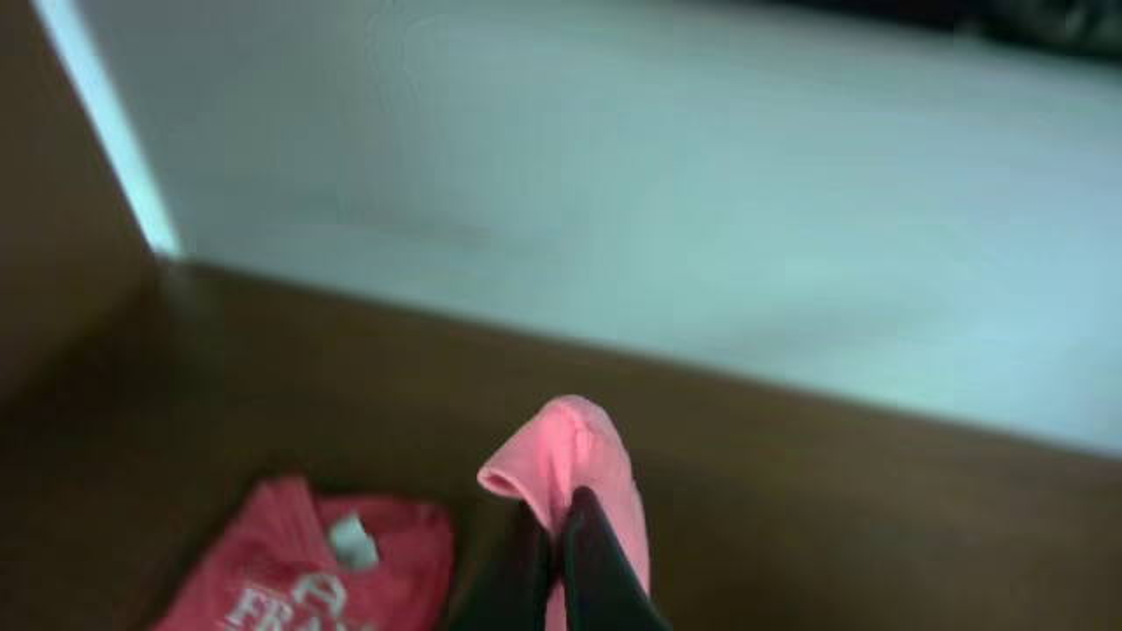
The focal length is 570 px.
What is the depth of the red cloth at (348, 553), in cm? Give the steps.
Physical size ≈ 18.3 cm
Opposite edges: (207, 553), (451, 553)
Size in the image = 451 - 207 = 244 px
Depth = focal length · physical size / size in the image = 570 · 18.3 / 244 = 42.8 cm
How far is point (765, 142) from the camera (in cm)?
51.0
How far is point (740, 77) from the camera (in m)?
0.478
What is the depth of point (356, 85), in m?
0.534
